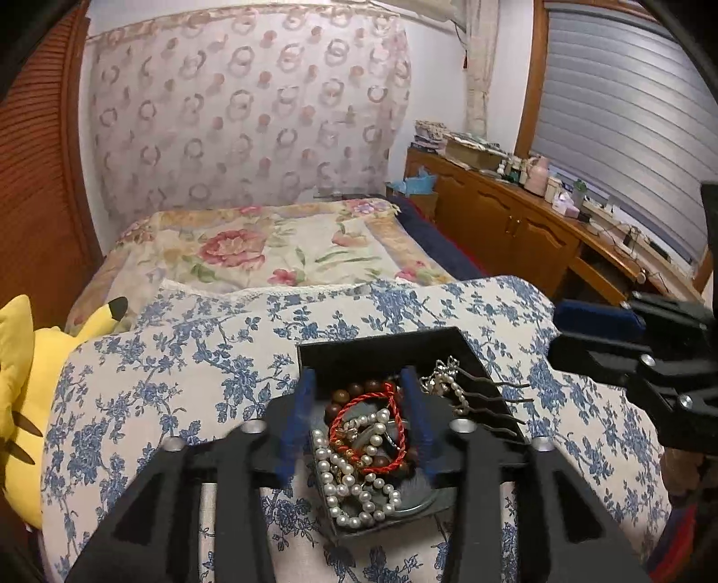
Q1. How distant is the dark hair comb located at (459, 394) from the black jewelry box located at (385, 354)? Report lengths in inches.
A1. Just about 2.6 in.

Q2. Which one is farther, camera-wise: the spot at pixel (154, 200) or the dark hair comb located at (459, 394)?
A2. The farther one is the spot at pixel (154, 200).

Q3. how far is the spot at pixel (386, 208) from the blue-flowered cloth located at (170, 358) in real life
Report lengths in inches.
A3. Around 49.1 in.

